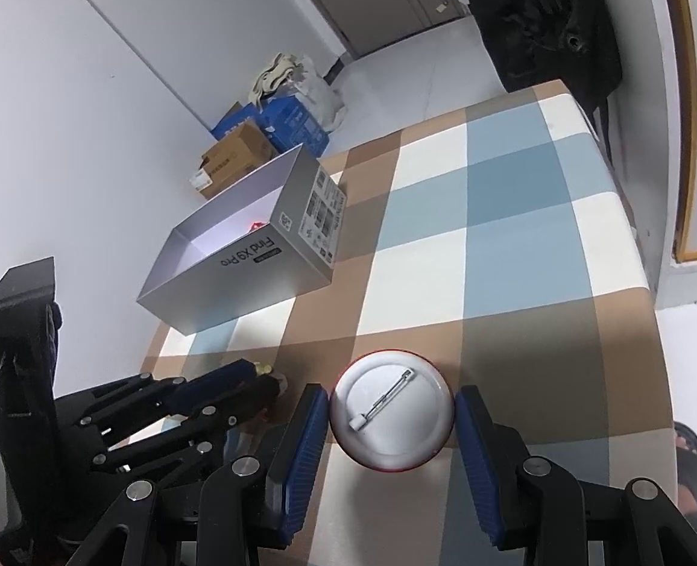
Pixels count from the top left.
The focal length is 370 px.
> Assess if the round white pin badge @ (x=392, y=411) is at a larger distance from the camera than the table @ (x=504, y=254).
No
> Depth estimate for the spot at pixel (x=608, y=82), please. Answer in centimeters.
About 33.2 cm
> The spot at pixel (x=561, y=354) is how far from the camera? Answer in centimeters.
About 13.1 cm
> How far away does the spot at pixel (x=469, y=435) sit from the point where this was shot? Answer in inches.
About 3.5 in
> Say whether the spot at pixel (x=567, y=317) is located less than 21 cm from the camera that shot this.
Yes
